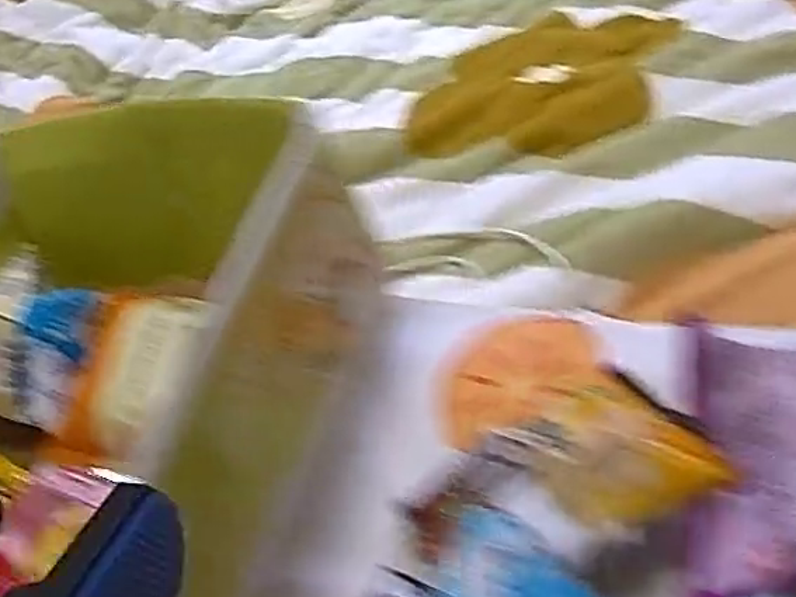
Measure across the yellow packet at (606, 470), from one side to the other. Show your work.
Actual size ≈ 5.5 cm
Edges: (565, 510), (670, 411)
Apparent size = √((670 − 565)² + (510 − 411)²) = 144 px
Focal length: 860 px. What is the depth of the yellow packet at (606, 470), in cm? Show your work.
Depth = focal length × actual size / apparent size = 860 × 5.5 / 144 = 32.8 cm
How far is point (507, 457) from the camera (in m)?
0.323
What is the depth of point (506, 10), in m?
0.992
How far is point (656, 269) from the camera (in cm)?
69.3
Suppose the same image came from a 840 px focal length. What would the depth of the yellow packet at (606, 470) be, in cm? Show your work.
Depth = focal length × actual size / apparent size = 840 × 5.5 / 144 = 32.1 cm
